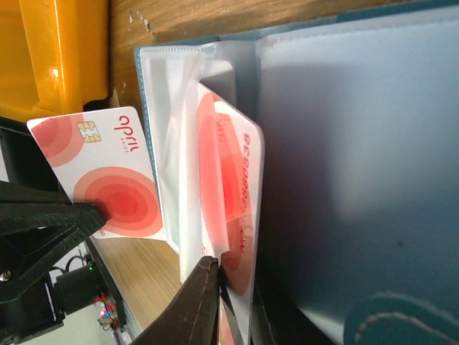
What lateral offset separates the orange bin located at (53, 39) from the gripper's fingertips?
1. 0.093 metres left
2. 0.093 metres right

1

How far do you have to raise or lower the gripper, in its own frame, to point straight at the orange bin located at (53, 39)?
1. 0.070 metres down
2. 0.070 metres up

2

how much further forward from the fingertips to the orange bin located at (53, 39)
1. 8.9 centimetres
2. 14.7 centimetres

1

